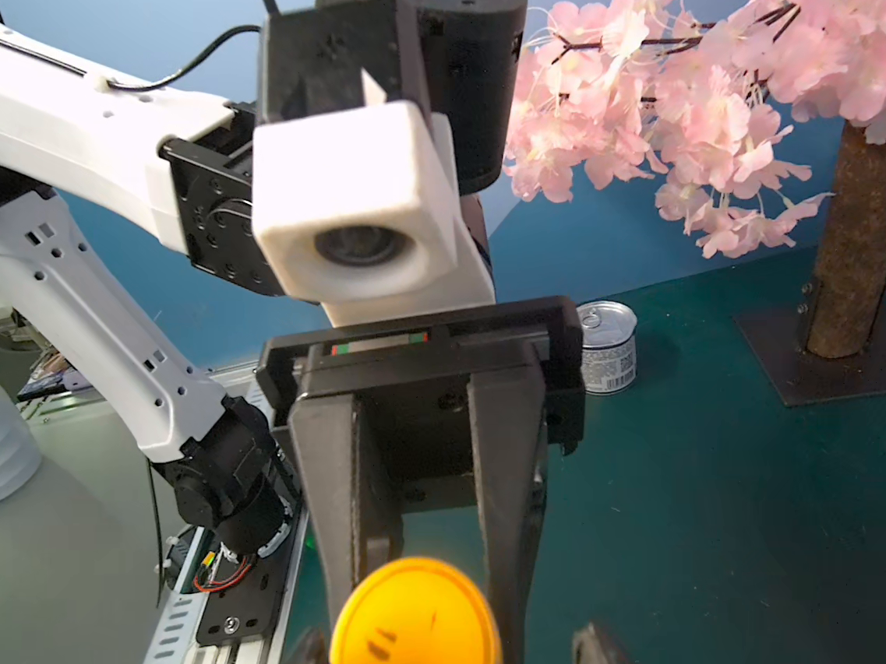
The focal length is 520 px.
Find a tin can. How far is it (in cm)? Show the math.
Pixel: (606, 318)
Opposite edges: (606, 300), (612, 392)
Size in pixels = sqrt((612 - 606)^2 + (392 - 300)^2) = 92 px
Physical size ≈ 9.9 cm
Distance from the camera = focal length * physical size / size in pixels = 520 * 9.9 / 92 = 56.0 cm
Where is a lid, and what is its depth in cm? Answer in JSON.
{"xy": [414, 655], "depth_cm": 9.6}
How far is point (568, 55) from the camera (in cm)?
35.3
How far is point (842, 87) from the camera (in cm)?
34.0
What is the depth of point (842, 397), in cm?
48.8
